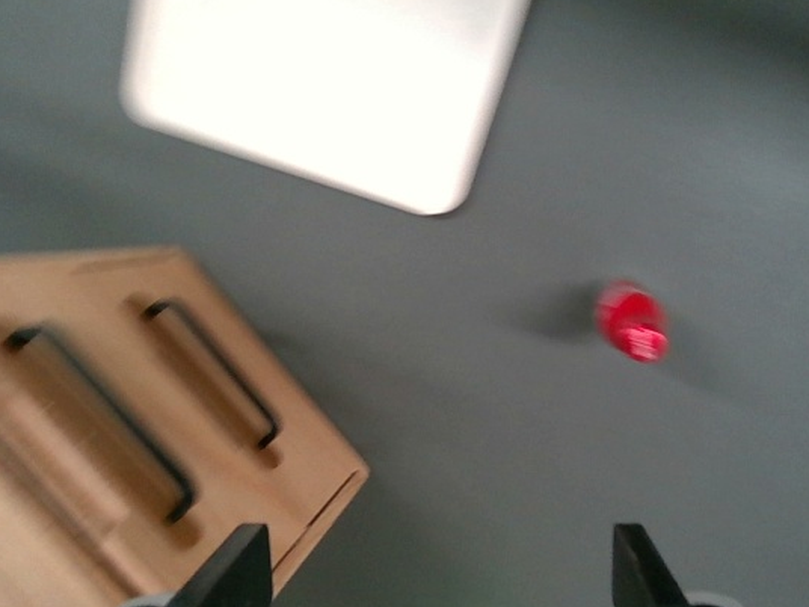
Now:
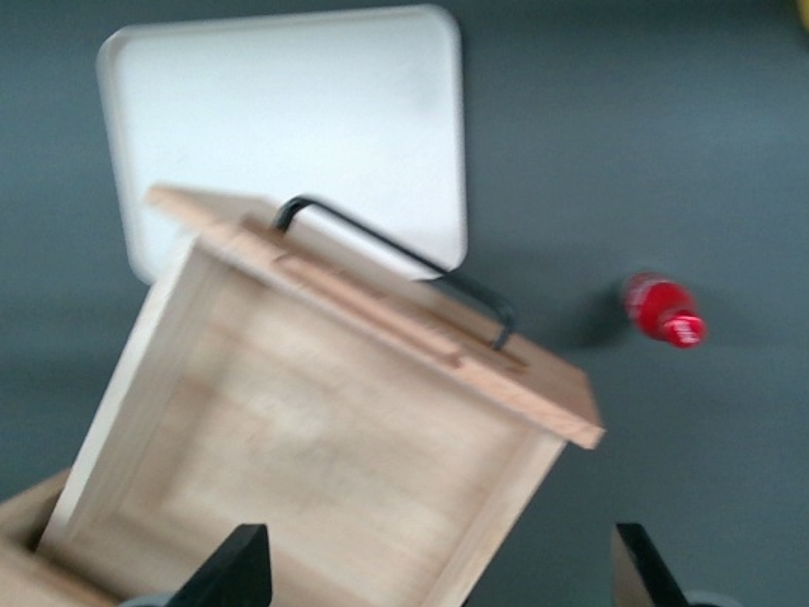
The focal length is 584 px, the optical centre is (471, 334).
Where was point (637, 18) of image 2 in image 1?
[713, 25]
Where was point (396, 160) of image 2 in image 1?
[424, 81]
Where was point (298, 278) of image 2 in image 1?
moved
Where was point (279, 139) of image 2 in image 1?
[314, 15]
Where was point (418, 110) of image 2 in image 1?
[464, 38]
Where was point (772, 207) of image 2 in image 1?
[773, 261]
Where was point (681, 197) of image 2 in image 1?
[691, 220]
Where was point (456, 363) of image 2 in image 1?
moved
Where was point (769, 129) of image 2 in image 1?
[799, 183]
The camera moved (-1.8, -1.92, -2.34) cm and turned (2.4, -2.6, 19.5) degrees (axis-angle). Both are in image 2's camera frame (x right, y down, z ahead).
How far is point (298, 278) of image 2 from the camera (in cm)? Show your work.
In image 1: it moved, so can't triangulate
Estimated depth ≈ 29.0 cm
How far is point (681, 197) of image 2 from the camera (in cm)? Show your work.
In image 1: (691, 220)
Lens distortion: small
Without the rotation = (691, 220) rotated by (-2.4, 2.6, -19.5) degrees = (672, 171)
Parallax in y = 171 − 197 = -26 px
Pixels from centre = 171 − 334 = -163 px
Depth = (focal length × move down − pixels from centre × move ahead) / parallax = (584 × (-1.92) − (-163) × (-2.34)) / (-26) = (-1121.28 − 381.42) / (-26) = -1502.7 / (-26) = 57.8 cm
